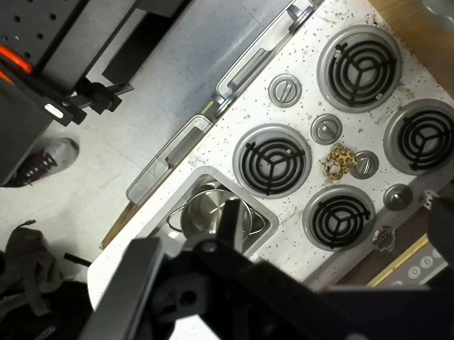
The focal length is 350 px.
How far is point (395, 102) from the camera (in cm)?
56.8
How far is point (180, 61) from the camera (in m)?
1.055
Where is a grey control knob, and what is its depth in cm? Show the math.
Position in the image: (367, 165)
Edge pixels: (361, 179), (369, 151)
Span in pixels = sqrt((369 - 361)^2 + (179 - 151)^2) = 29 px
Physical span ≈ 5.1 cm
Depth = focal length * physical span / span in pixels = 350 * 5.1 / 29 = 61.6 cm
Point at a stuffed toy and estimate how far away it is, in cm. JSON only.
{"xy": [337, 162], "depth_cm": 59.8}
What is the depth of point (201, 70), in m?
1.073
